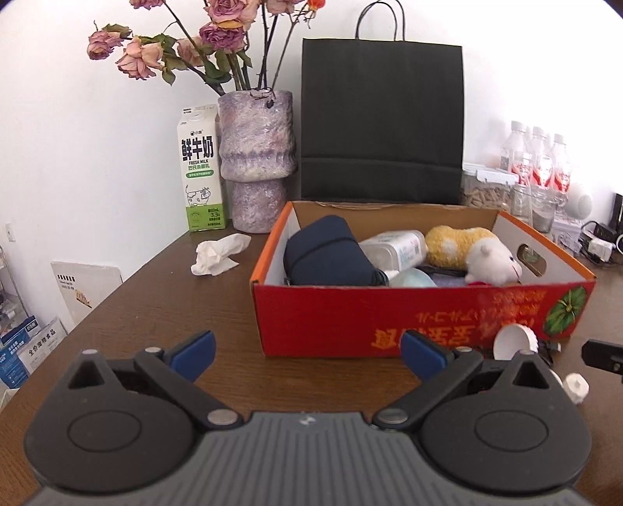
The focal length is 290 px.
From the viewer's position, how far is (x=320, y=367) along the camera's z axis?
0.220 m

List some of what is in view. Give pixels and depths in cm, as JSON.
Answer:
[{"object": "navy pouch", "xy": [327, 253], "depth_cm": 24.9}, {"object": "milk carton", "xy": [201, 171], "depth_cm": 47.6}, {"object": "black paper bag", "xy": [382, 117], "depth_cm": 38.9}, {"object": "crumpled tissue", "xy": [218, 253], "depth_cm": 38.4}, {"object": "red cardboard box", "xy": [351, 311], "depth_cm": 20.0}]

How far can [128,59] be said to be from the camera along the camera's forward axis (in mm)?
273

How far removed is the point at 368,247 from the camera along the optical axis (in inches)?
11.91

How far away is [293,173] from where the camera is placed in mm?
469

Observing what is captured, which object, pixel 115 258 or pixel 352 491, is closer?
pixel 352 491

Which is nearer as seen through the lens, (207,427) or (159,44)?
(207,427)

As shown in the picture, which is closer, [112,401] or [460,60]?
[112,401]

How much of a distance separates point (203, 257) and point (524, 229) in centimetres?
44.3

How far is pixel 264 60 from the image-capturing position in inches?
13.94

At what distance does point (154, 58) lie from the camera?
0.984 feet

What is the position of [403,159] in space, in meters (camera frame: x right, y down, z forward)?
(0.145, -0.155, 0.410)

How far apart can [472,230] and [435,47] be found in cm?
28.5

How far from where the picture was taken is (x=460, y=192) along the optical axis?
16.56 inches

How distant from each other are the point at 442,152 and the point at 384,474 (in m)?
0.446

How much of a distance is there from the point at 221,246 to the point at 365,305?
0.250m

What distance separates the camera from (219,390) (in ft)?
0.649

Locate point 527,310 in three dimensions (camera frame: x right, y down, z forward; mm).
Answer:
(187, 42, 194)
